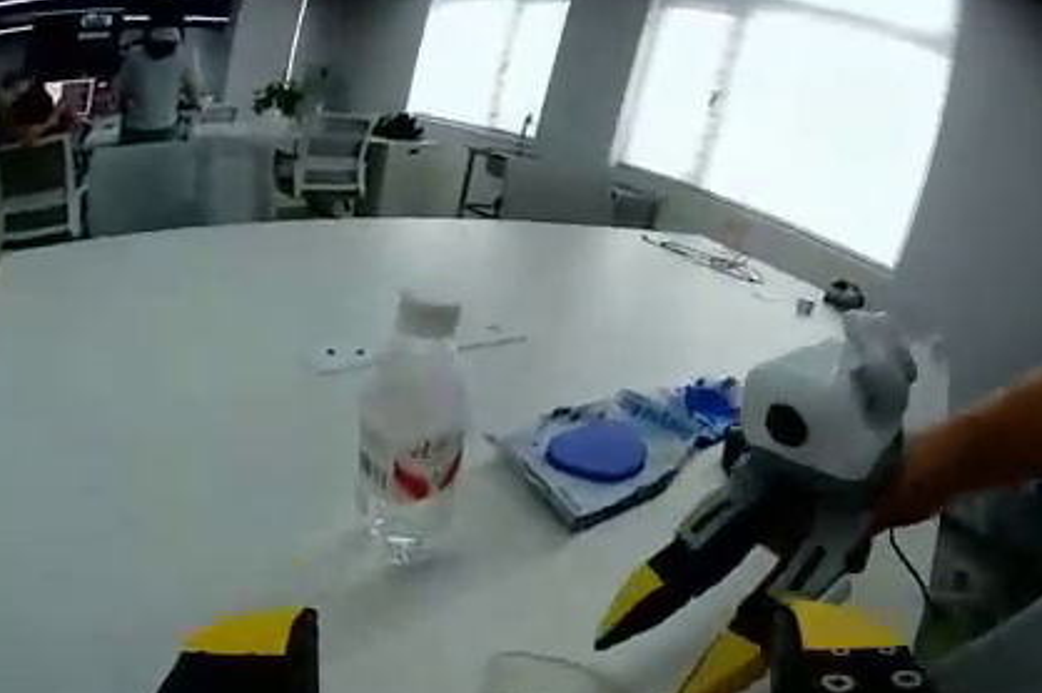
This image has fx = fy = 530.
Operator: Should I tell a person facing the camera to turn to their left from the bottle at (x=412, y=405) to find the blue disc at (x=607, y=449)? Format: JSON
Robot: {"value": "yes"}
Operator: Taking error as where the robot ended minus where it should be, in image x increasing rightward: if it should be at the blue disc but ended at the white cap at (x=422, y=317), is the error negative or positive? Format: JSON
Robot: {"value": "negative"}
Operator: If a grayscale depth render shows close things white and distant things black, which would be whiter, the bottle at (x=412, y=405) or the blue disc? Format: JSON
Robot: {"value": "the bottle"}
